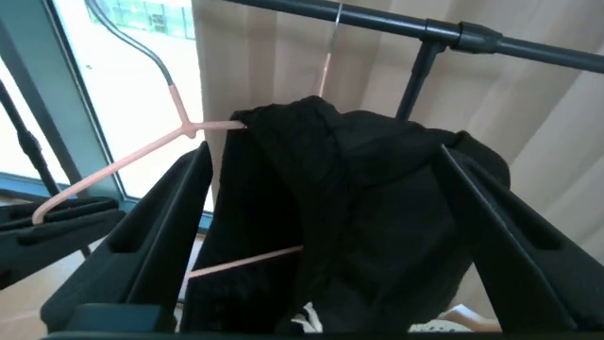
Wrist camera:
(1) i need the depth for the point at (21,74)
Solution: Seen from the camera, the point at (21,74) lies at a depth of 92.3 cm.
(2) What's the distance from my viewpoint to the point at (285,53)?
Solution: From the lens, the point at (285,53) is about 60.6 cm away.
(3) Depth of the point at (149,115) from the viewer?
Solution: The camera sees the point at (149,115) at a depth of 108.8 cm.
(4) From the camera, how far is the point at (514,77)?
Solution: Along the camera's viewing axis, the point at (514,77) is 57.0 cm out.
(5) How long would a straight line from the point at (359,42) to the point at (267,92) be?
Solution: The segment joining the point at (359,42) and the point at (267,92) has a length of 22.2 cm.
